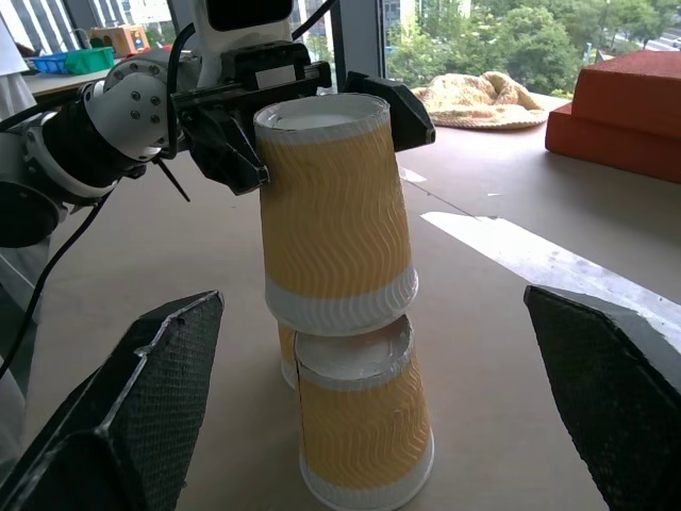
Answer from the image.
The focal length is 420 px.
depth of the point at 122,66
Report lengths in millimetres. 271 millimetres.
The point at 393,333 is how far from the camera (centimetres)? It's about 17.5 centimetres away.
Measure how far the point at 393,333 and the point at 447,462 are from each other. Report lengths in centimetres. 8.7 centimetres
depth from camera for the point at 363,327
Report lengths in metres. It's about 0.164 metres away.
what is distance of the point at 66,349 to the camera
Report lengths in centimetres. Approximately 32.0 centimetres.
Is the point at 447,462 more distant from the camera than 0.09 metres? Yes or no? yes
